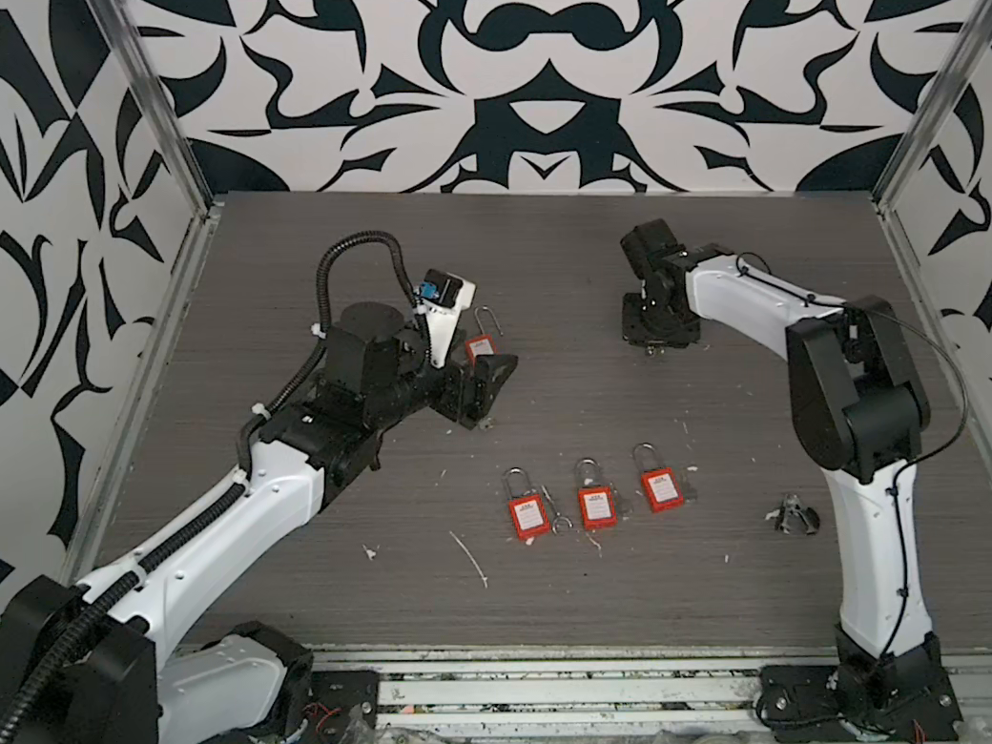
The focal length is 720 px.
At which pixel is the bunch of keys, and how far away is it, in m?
(810, 519), 0.868 m
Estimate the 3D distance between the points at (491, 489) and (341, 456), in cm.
35.6
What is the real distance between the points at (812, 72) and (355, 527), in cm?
92.7
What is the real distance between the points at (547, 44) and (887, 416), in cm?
70.7
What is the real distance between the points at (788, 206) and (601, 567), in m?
0.75
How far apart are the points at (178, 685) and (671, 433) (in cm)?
64.2
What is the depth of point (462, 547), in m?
0.87
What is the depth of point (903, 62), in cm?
110.3
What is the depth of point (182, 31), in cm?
105.6
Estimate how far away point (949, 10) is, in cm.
101.9
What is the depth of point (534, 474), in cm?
92.5
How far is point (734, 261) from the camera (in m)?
0.77
